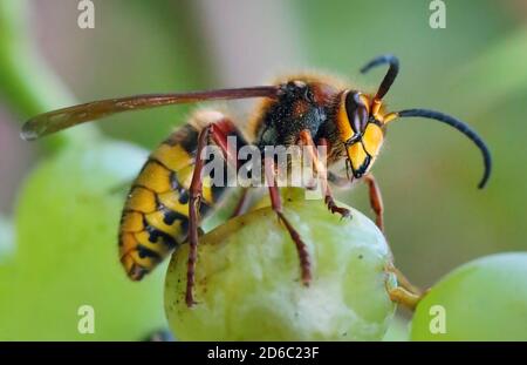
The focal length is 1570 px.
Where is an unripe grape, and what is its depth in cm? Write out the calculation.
Position in the image: (275, 285)
Edge pixels: (165, 292), (390, 274)
Apparent size = sqrt((390 - 165)**2 + (292 - 274)**2) = 226 px
Real size ~ 1.8 cm
Distance = focal length * real size / apparent size = 1570 * 1.8 / 226 = 12.5 cm
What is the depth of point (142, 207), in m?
0.150
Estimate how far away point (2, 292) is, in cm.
15.6
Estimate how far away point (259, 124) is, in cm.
16.0
